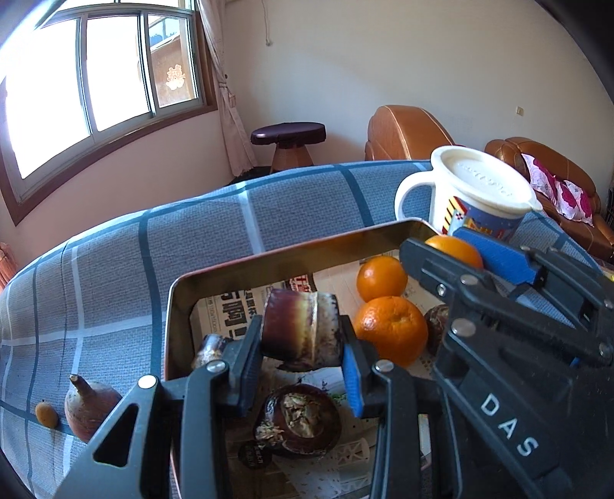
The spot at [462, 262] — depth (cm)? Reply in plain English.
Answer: That's 7.8 cm.
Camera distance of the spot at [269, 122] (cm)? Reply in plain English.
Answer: Looks like 200.3 cm.
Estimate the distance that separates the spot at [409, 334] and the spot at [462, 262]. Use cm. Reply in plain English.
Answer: Around 5.4 cm, point to point.
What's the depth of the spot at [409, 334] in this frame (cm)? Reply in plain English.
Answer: Close to 11.4 cm.
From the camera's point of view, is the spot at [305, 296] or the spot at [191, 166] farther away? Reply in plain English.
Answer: The spot at [191, 166] is deeper.
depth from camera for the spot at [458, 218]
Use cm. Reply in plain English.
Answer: Roughly 14.3 cm from the viewpoint.
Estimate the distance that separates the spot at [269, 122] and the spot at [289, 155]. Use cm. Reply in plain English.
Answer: It comes to 64.8 cm.
